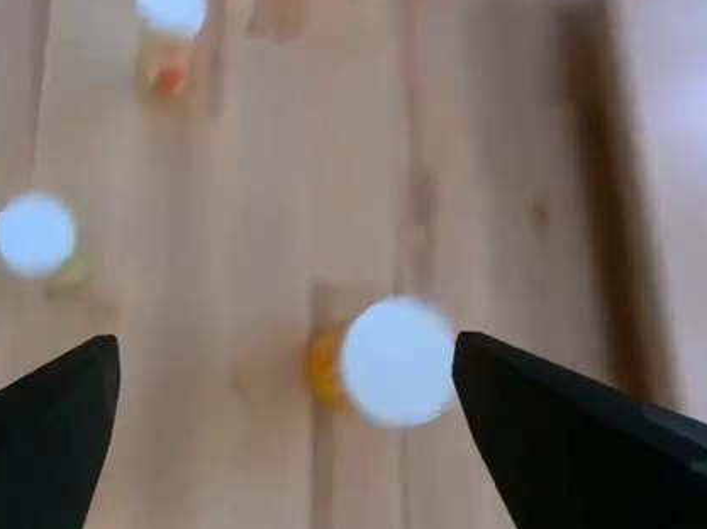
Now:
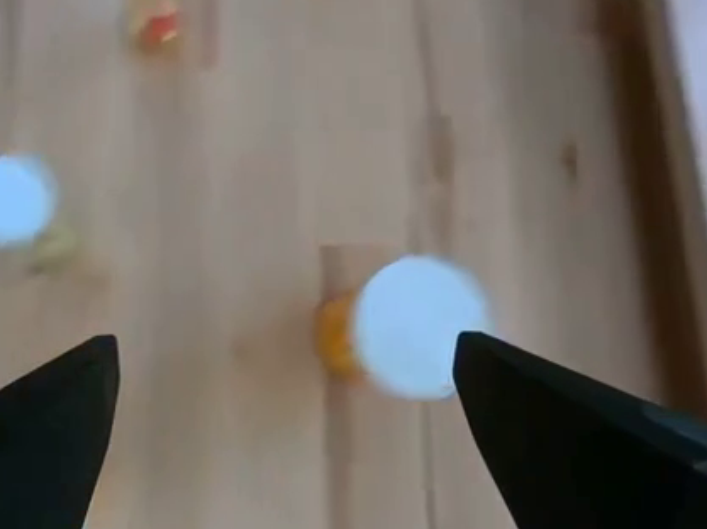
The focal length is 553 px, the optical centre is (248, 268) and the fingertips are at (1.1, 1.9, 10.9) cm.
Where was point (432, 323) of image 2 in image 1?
[412, 356]
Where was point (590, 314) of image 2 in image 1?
[555, 354]
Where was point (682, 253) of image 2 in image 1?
[639, 300]
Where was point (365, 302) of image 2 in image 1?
[352, 336]
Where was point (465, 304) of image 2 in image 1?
[440, 343]
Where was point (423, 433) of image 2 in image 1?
[400, 459]
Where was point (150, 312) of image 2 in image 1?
[154, 339]
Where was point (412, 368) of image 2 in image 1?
[394, 397]
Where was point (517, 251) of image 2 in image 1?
[490, 295]
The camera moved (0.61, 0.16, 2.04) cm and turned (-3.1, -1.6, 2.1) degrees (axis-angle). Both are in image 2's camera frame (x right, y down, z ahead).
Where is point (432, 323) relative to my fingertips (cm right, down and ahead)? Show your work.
Match in image 1: (412, 356)
Lens distortion: small
With the camera's turn undone = (412, 356) rotated by (3.1, 1.6, -2.1) degrees = (430, 320)
Shift in y = 320 - 323 = -3 px, too small to triangulate
Depth by eye ≈ 17.3 cm
Right of the camera = (x - centre x) * depth / focal length = (432 - 248) * 17.3 / 553 = 5.8 cm
Down from the camera = (y - centre y) * depth / focal length = (323 - 268) * 17.3 / 553 = 1.7 cm
Offset = (right, down, depth) - fingertips = (5.8, 1.7, 17.3) - (1.1, 1.9, 10.9) = (4.7, -0.2, 6.4) cm
Between the fingers? no
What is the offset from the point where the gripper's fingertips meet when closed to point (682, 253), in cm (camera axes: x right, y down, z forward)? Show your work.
Match in image 1: (639, 300)
Lens distortion: small
With the camera's turn undone = (639, 300) rotated by (3.1, 1.6, -2.1) degrees = (663, 255)
Shift in x = 663 - 682 = -19 px
Pixels from centre = 663 - 248 = 415 px
Depth = (focal length * move right - pixels from centre * move ahead) / shift = (553 * 0.61 - 415 * 2.04) / (-19) = (337.33 - 846.6) / (-19) = -509.27 / (-19) = 26.8 cm
Right of the camera ≈ 21.4 cm
Down from the camera ≈ -0.7 cm
Offset = (right, down, depth) - fingertips = (21.4, -0.7, 26.8) - (1.1, 1.9, 10.9) = (20.3, -2.6, 15.9) cm
Between the fingers? no
